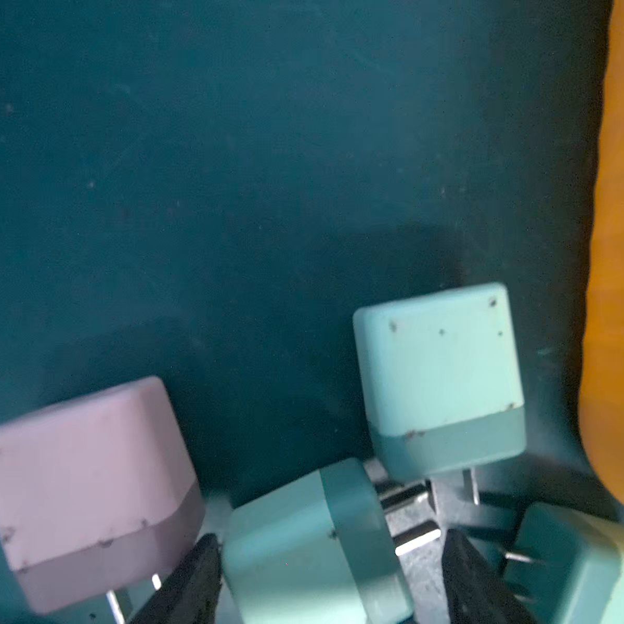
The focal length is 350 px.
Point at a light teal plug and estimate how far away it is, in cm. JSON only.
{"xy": [433, 343], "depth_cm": 9.0}
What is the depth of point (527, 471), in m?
0.13
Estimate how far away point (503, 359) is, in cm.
9.2
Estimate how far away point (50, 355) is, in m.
0.10
